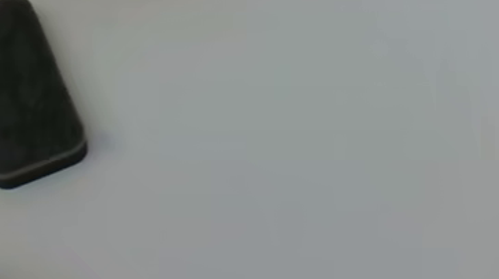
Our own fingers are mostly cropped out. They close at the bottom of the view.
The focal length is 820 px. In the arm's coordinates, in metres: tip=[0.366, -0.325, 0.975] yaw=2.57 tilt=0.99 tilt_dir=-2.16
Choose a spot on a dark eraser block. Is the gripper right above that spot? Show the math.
Dark eraser block: pixel (15, 93)
Spot straight below the gripper: below the picture
Gap right in the picture ≈ -0.115 m
Gap up in the picture ≈ 0.183 m
Picture right, in the arm's axes = (cos(yaw), sin(yaw)) = (cos(2.57), sin(2.57)) = (-0.841, 0.541)
Picture up, in the arm's axes = (-sin(yaw), cos(yaw)) = (-0.541, -0.841)
Move = gap right * picture right + gap up * picture up = -0.115 * (-0.841, 0.541) + 0.183 * (-0.541, -0.841) = (-0.002, -0.216) m
Target = tip + move = (0.366, -0.325) + (-0.002, -0.216) = (0.364, -0.541) m
Length of the move = sqrt((-0.002)^2 + (-0.216)^2) = 0.216 m
Lined up (within 0.02 m)? 0.216 >= 0.02, so no
